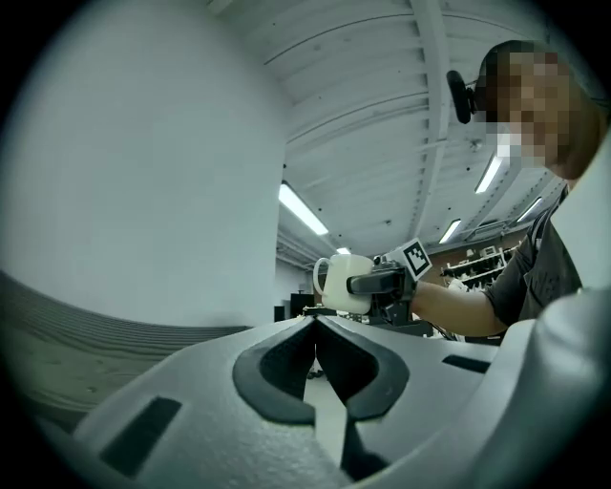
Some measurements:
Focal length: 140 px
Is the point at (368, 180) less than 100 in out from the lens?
yes
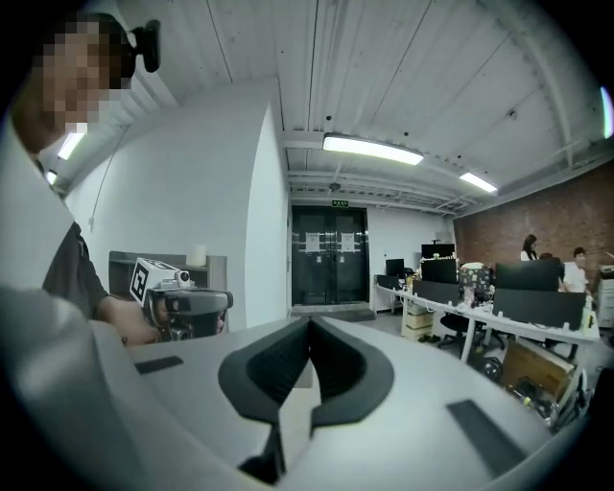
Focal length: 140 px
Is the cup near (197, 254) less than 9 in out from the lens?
no
